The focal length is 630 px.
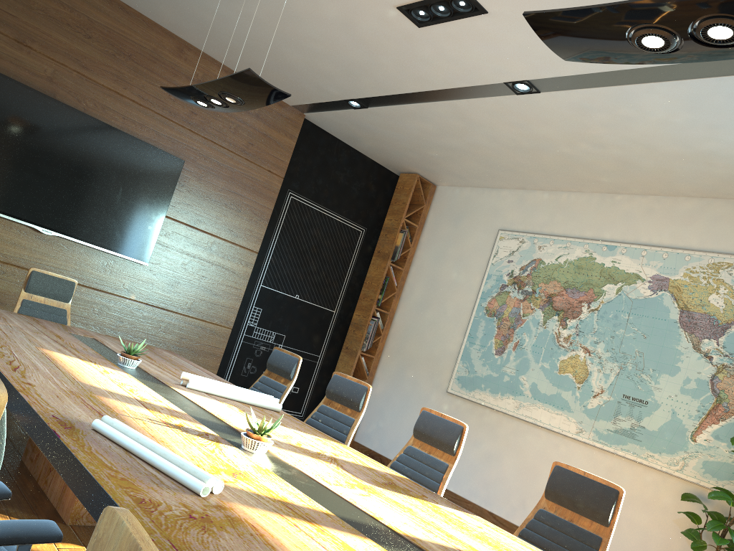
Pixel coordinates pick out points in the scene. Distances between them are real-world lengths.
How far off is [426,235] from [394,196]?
68 cm

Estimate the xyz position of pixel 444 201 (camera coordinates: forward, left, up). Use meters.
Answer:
(8.49, -1.03, 1.38)

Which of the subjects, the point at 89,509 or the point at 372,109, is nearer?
the point at 89,509

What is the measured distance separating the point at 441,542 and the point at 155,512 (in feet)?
3.54

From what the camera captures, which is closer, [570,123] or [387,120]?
[570,123]

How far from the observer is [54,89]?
576cm

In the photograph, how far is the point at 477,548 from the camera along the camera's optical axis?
2357 millimetres

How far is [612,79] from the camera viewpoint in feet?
14.9

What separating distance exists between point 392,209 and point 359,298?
1.28 metres

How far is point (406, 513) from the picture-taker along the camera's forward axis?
99.6 inches

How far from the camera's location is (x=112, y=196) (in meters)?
6.19

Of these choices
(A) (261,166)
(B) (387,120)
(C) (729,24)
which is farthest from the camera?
(A) (261,166)

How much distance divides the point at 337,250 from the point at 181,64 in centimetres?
294

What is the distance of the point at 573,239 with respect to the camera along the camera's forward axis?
273 inches

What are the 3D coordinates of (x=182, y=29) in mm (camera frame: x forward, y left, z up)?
(6203, 1803, 2685)

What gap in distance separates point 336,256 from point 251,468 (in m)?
6.03

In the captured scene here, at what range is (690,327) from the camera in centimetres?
582

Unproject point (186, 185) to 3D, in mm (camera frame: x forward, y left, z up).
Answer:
(6724, 1917, 1263)

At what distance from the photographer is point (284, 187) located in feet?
25.1

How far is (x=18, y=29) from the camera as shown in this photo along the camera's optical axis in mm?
5505

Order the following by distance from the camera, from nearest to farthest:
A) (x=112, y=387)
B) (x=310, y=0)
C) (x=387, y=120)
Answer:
(x=112, y=387), (x=310, y=0), (x=387, y=120)

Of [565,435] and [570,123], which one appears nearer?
[570,123]

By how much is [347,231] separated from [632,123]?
4101 mm
